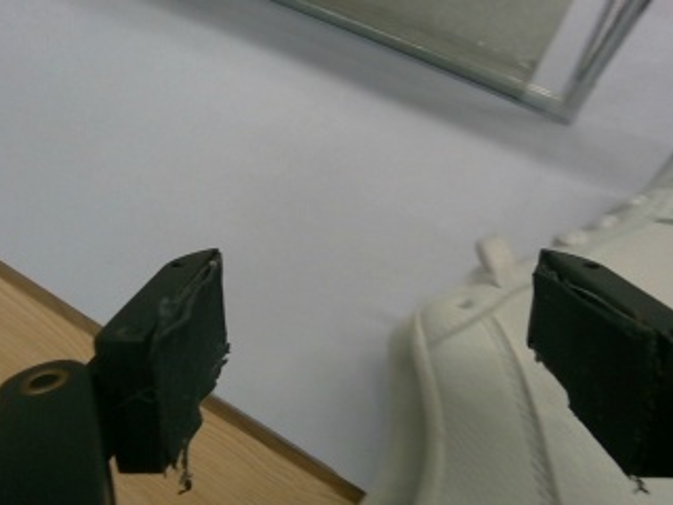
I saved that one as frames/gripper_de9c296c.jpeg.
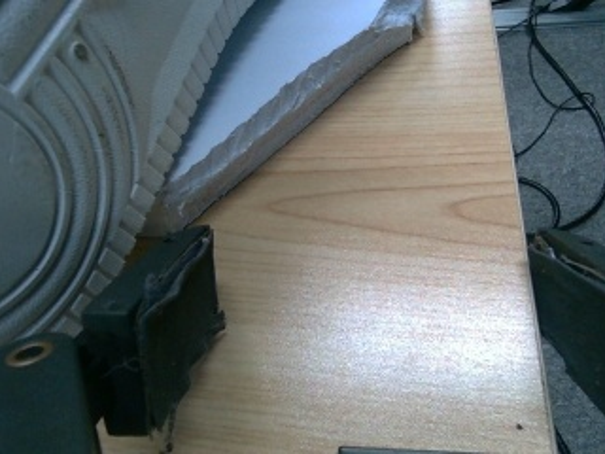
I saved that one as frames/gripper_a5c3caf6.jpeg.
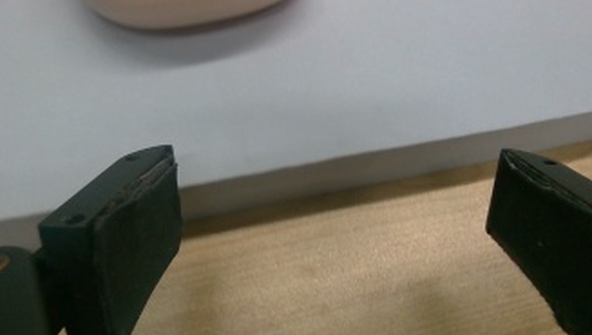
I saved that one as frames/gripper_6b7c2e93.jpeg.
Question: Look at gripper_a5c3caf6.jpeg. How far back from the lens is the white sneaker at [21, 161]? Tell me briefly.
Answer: The white sneaker at [21, 161] sits about 7.0 centimetres away.

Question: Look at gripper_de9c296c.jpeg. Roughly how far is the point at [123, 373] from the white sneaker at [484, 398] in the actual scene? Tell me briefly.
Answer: Looks like 8.9 centimetres.

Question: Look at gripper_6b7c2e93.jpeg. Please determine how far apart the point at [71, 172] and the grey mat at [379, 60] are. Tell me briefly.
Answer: Around 10.5 centimetres.

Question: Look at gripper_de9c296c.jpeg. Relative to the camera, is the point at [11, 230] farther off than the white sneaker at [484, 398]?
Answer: yep

